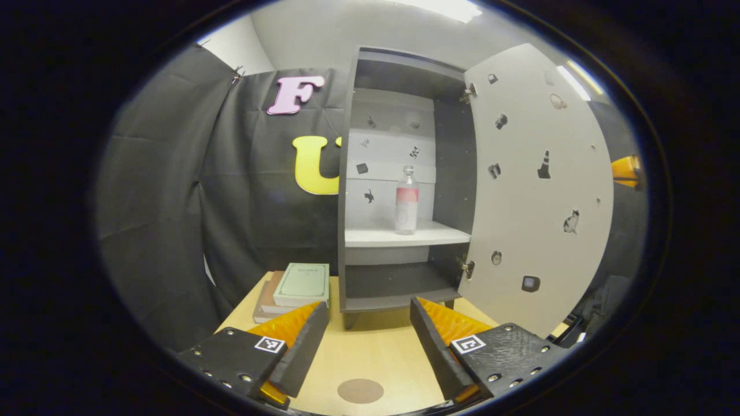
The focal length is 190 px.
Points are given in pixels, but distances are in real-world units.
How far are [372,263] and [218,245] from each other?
761mm

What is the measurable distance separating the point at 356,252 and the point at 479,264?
1.417 feet

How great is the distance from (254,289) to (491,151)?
3.331 feet

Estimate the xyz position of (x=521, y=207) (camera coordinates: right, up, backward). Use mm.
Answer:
(326, 7, -297)

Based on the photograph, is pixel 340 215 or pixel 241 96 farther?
pixel 241 96

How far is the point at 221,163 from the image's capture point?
2.254 ft

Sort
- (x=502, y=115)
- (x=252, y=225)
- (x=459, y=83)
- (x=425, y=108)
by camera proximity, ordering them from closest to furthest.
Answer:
(x=502, y=115) < (x=459, y=83) < (x=425, y=108) < (x=252, y=225)

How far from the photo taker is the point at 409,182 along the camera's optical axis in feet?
1.598

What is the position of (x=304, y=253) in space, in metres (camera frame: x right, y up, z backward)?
(-0.315, -0.243, -0.838)

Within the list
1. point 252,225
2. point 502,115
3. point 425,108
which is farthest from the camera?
point 252,225

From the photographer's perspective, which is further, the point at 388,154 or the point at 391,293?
the point at 388,154

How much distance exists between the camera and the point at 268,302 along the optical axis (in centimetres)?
45.4

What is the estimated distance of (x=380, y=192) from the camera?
70.6cm

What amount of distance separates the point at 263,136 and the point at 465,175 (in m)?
0.931

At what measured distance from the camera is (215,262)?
2.193 ft

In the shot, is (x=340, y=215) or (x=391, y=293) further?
(x=391, y=293)

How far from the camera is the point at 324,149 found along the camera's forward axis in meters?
0.827

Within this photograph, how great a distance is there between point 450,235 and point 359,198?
36.6 cm

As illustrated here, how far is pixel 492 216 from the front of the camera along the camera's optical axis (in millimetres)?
389

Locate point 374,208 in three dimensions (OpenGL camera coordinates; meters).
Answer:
(0.021, 0.008, -0.713)

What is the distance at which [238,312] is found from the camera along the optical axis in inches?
17.02

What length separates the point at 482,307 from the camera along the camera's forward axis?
355 millimetres

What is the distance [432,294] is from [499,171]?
0.427 metres
